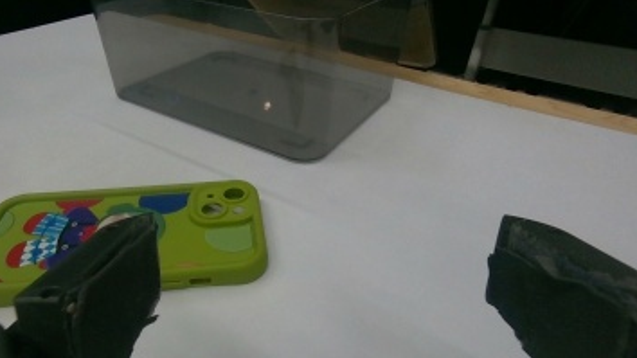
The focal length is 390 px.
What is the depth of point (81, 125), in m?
0.327
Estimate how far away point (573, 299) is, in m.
0.067
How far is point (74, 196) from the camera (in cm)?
23.3
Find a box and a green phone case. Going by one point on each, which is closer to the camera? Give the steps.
Box: pixel (238, 65), depth ~ 26.8 cm
Green phone case: pixel (38, 225), depth ~ 21.3 cm
Compare the depths: 21.3 < 26.8
Answer: green phone case
